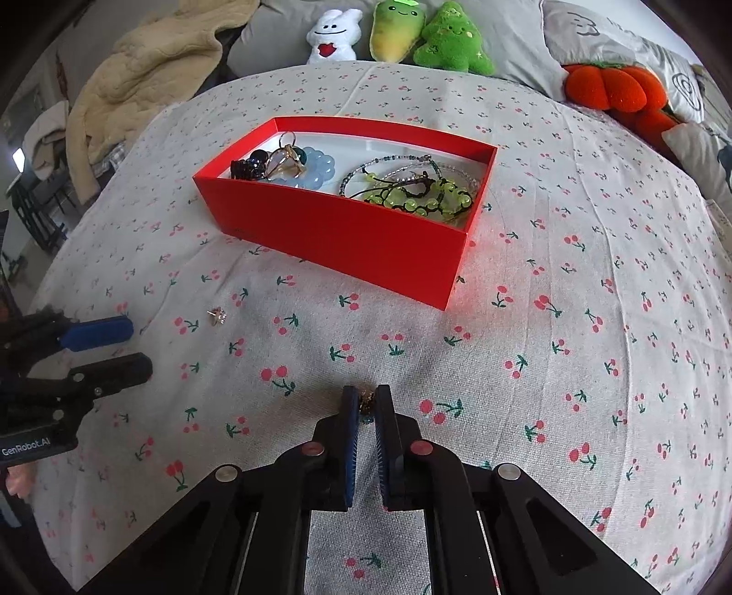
- estimated depth of the spot at (269, 316): 5.8 in
- depth reading for the spot at (393, 535): 3.5 in
- lens-to-small gold earring at (217, 315) distance: 5.9 in
- the red box at (347, 228) range from camera: 5.0 in
